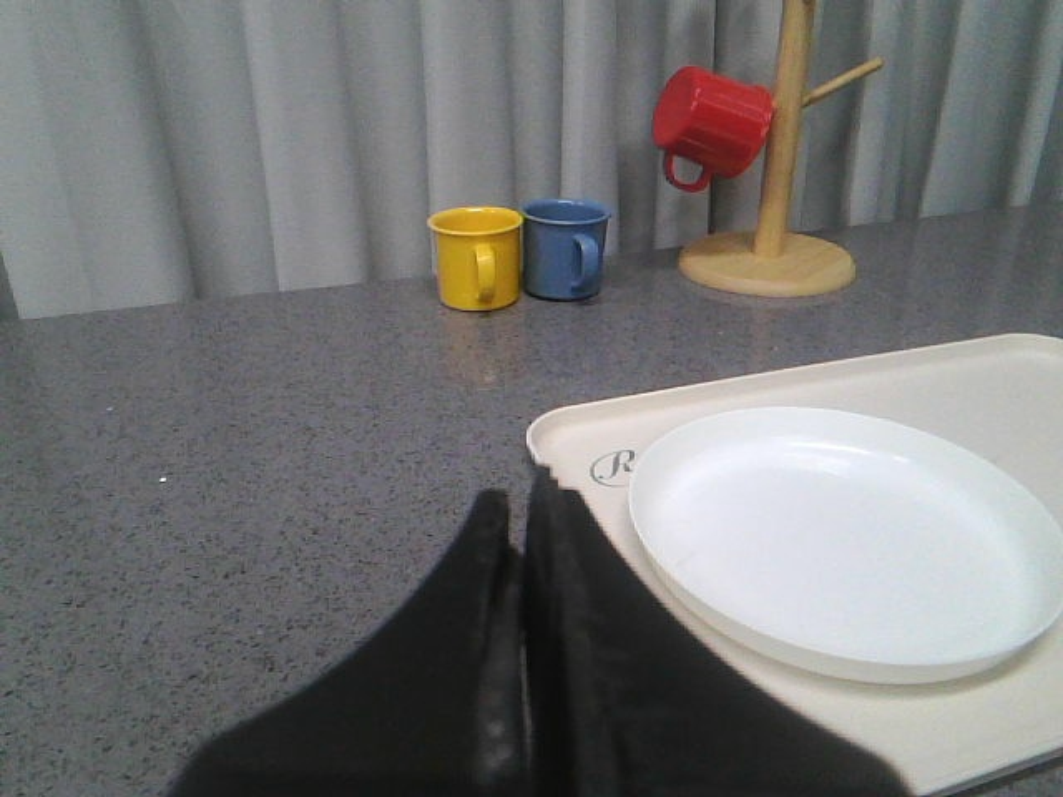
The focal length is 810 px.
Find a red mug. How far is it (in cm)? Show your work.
Location: (710, 117)
Opposite edges: (653, 117), (759, 149)
Size in pixels = √((759 − 653)² + (149 − 117)²) = 111 px
True size ≈ 8.8 cm
Depth = focal length × true size / size in pixels = 810 × 8.8 / 111 = 64.2 cm
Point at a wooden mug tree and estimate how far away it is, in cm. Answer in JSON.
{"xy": [773, 261], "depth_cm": 71.0}
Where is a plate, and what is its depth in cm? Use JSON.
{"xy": [847, 543], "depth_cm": 37.0}
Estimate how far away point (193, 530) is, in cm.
39.3
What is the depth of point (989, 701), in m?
0.291
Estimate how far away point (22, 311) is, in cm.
64.0
